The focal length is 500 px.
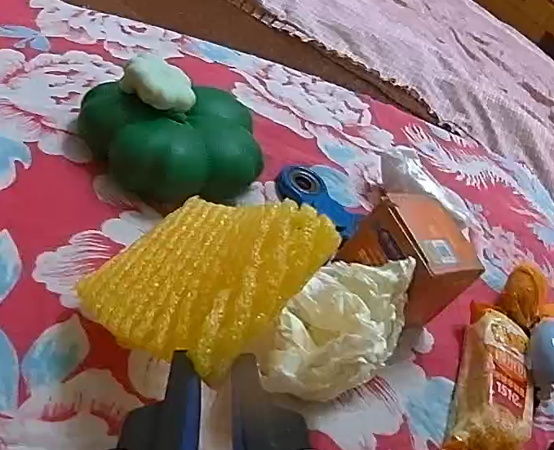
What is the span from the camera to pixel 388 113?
16.62 inches

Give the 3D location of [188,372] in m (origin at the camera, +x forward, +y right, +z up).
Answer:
(0.107, -0.019, -0.033)

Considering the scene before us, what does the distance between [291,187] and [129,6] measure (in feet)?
2.951

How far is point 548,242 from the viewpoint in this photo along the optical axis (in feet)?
1.313

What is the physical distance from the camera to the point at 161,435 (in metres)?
0.083

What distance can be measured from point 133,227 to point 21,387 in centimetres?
8.8

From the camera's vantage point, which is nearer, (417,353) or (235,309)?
(235,309)

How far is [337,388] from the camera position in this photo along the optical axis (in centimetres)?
16.3

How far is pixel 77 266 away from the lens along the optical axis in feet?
0.599

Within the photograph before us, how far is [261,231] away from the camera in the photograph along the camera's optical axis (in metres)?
0.144

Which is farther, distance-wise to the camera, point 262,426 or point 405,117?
point 405,117

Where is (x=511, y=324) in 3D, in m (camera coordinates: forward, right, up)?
(0.241, 0.125, -0.051)

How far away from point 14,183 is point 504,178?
42.3 cm

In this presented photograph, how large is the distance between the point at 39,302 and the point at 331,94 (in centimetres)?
30.0

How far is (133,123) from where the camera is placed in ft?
0.715

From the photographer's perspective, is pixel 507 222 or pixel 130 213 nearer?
pixel 130 213

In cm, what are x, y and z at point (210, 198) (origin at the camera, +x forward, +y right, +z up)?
(23.6, -3.2, 1.3)

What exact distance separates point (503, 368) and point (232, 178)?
15.9 centimetres

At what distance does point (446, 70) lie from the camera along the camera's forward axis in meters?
0.827

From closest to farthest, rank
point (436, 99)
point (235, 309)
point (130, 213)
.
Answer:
point (235, 309) → point (130, 213) → point (436, 99)

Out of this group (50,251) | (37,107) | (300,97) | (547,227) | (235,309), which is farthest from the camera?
(547,227)

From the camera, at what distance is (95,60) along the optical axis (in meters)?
0.292
